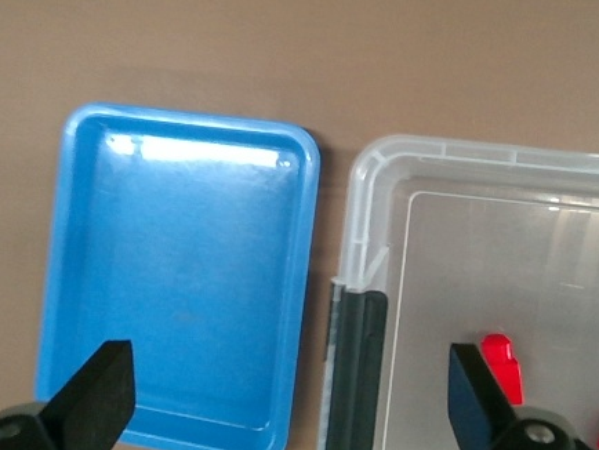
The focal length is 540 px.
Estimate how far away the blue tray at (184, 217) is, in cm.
53.0
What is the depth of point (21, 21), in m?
0.573
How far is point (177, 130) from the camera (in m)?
0.537
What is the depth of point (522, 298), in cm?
49.9
